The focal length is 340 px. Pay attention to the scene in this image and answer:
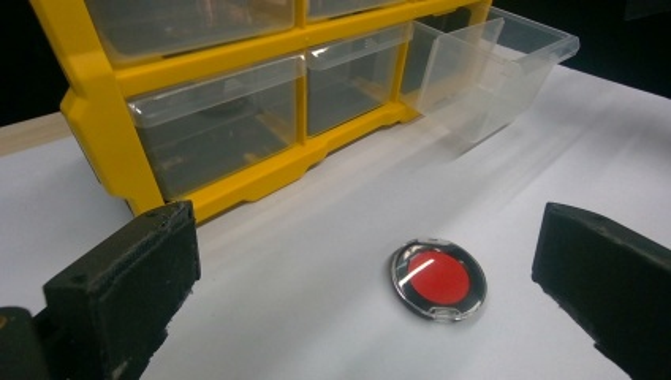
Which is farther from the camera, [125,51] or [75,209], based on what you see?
[75,209]

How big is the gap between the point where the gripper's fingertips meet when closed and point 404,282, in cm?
13.0

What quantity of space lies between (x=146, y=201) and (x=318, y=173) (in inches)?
5.67

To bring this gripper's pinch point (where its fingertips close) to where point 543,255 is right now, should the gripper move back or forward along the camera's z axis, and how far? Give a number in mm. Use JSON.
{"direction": "back", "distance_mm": 29}

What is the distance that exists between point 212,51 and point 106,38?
52mm

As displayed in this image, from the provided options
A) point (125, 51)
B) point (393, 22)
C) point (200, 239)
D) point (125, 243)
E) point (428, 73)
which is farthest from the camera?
point (428, 73)

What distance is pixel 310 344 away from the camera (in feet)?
0.660

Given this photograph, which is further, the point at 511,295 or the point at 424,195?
the point at 424,195

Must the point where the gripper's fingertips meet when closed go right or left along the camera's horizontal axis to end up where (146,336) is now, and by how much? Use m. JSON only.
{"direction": "left", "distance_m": 0.046}

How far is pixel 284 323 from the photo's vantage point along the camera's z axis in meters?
0.209

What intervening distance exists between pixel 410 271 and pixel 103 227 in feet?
0.738

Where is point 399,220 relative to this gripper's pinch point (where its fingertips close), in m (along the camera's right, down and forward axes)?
(0.041, 0.017, 0.161)

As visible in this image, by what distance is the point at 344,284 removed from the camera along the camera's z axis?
23.2 centimetres

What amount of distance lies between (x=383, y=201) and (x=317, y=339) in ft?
0.418

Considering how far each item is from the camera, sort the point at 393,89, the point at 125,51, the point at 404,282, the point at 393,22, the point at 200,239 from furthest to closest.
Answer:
the point at 393,89 > the point at 393,22 > the point at 200,239 > the point at 404,282 > the point at 125,51

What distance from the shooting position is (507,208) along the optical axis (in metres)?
0.293

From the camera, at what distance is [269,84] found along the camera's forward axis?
224mm

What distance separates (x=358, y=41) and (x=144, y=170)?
0.583 ft

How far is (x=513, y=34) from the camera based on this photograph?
352mm

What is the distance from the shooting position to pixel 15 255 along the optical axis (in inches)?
9.08

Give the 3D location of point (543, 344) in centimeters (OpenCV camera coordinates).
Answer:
(12.7, 9.4, 20.9)

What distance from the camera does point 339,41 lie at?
25.4 centimetres

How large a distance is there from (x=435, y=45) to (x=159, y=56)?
8.72 inches

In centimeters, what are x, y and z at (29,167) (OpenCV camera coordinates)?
(-26.2, -2.0, 29.2)

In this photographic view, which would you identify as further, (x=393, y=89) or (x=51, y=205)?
(x=393, y=89)

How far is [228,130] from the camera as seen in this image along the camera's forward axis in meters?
0.239

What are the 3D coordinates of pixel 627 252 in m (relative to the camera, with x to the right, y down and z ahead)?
(0.056, 0.012, 0.066)
